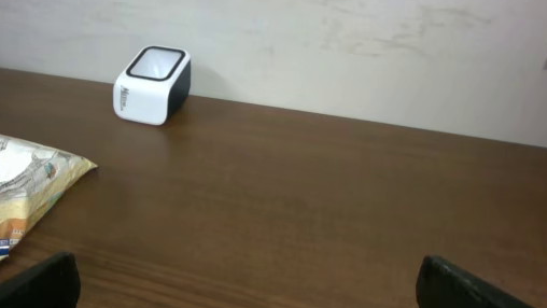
the spot at 151,153 distance from viewpoint	45.7 cm.
distance from camera to the spot at 40,293	7.6 cm.
lens-to-spot at 284,284 distance	30.7 cm.
distance camera to the spot at 202,282	29.6 cm.
